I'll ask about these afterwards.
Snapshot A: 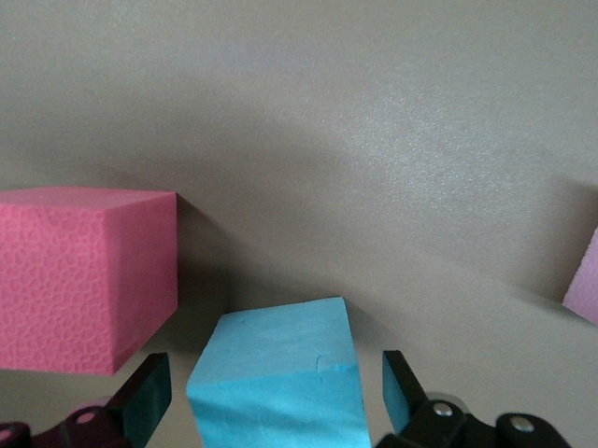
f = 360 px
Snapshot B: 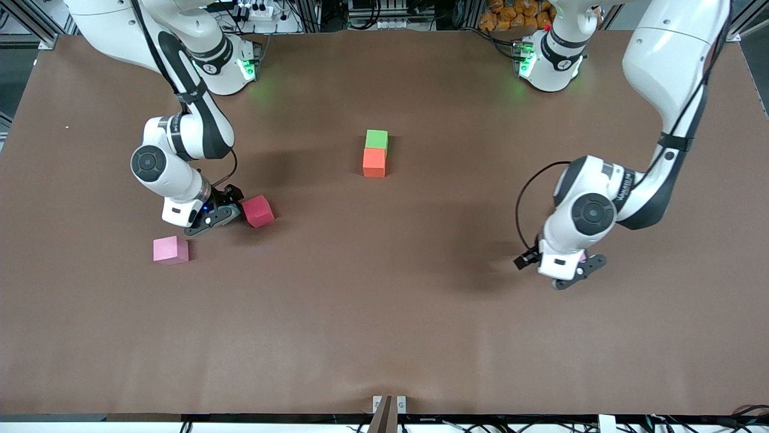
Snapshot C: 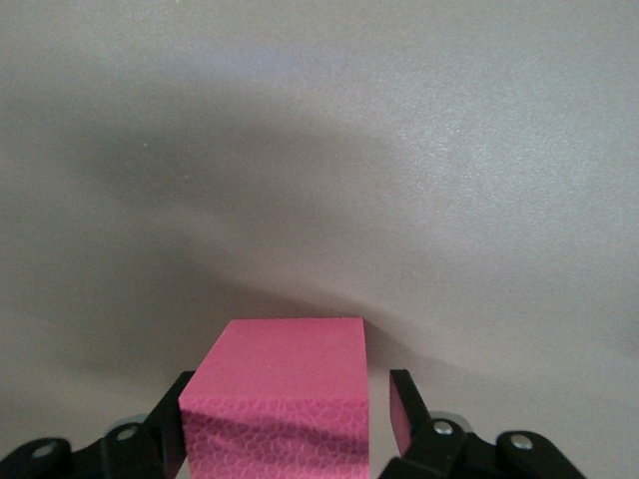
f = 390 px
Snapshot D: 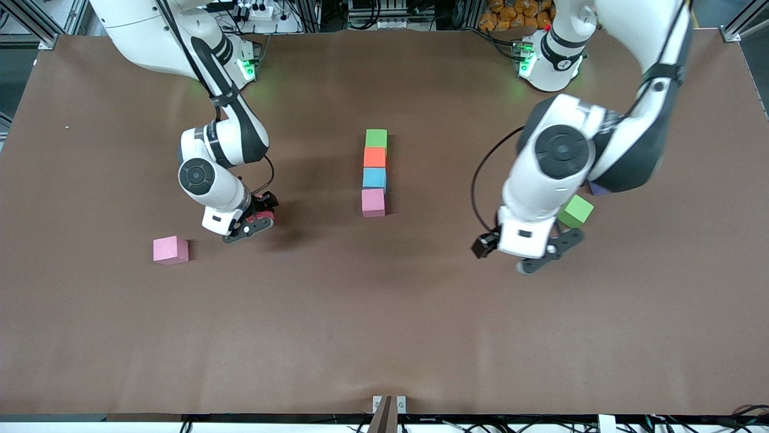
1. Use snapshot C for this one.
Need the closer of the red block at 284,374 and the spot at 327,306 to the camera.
the red block at 284,374
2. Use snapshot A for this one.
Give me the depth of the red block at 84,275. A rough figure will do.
about 11 centimeters
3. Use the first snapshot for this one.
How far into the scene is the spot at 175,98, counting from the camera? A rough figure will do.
about 16 centimeters
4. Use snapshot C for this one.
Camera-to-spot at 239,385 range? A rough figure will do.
about 12 centimeters
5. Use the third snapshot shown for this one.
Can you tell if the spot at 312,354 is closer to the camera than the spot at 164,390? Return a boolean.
true
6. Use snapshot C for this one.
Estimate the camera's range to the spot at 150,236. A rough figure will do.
about 17 centimeters
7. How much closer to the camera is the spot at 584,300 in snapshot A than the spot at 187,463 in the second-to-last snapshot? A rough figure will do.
3 centimeters
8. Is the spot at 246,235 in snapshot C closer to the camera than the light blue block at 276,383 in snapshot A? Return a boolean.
false
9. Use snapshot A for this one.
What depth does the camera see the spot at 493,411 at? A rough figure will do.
about 18 centimeters
